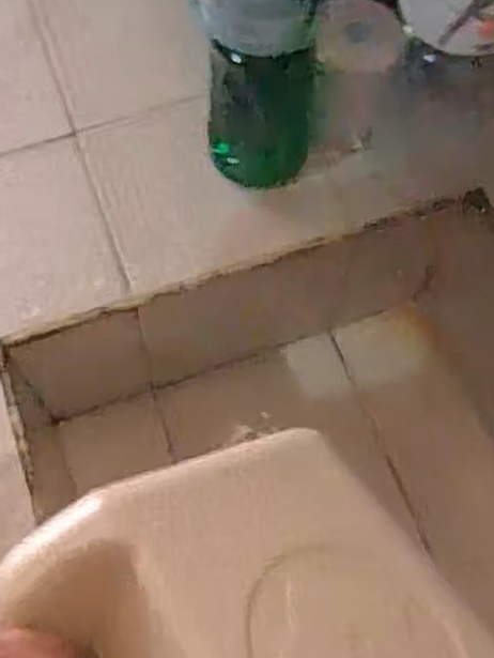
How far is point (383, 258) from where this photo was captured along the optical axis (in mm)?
877

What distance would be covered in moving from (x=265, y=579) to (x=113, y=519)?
0.094 metres

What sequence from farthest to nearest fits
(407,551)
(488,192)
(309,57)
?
(488,192) → (309,57) → (407,551)

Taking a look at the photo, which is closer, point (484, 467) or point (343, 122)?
point (343, 122)

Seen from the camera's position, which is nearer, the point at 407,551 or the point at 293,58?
the point at 407,551

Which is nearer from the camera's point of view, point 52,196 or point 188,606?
point 188,606

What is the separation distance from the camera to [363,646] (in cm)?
46.0

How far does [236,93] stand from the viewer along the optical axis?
626 millimetres

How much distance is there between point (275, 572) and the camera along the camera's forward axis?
0.485 m

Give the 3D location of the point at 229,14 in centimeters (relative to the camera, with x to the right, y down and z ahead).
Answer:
(-1.2, -21.4, 56.3)

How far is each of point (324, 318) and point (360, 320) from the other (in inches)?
1.51

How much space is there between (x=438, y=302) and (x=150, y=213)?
0.320 metres

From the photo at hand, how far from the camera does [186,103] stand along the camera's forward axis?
793mm

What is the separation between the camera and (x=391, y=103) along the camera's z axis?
0.715 m

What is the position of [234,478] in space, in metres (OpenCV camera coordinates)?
(-0.008, 0.093, 0.523)

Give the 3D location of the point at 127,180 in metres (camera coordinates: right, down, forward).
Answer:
(-0.109, -0.135, 0.751)

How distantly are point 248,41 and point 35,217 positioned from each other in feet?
0.862

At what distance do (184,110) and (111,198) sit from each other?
0.394 ft

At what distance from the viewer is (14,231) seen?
0.726m

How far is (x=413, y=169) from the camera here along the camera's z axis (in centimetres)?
75.1

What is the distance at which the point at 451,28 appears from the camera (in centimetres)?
56.3

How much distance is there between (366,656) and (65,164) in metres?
0.492

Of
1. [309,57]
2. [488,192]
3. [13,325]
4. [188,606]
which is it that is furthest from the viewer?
[488,192]
